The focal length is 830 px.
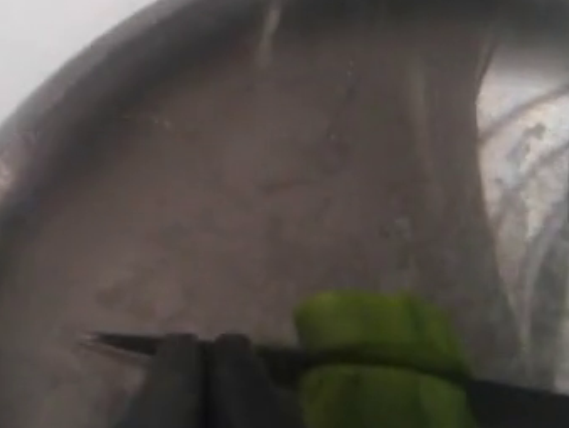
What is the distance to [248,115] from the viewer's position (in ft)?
0.546

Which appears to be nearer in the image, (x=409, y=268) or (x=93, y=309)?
(x=93, y=309)

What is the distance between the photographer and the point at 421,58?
0.597 ft

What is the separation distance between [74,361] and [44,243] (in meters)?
0.021

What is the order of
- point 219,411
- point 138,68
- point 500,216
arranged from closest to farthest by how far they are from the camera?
1. point 219,411
2. point 138,68
3. point 500,216

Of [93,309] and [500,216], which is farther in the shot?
[500,216]

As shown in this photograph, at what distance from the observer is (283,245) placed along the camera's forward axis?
0.526ft

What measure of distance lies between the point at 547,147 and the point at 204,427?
0.122m

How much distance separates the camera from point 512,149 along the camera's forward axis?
0.186m

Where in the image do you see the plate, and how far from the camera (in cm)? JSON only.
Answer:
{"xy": [167, 147], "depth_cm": 15.8}

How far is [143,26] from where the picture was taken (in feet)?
0.533

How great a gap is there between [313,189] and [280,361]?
0.036m

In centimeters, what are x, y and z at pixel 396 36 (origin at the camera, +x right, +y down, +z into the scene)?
(2.4, -3.8, 18.1)

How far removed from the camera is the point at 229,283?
154 mm

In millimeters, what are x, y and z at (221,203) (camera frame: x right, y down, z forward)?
(-12, -2, 159)

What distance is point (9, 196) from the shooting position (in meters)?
0.142

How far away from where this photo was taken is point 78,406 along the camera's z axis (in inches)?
5.39

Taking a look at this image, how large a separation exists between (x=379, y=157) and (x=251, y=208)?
0.101 feet
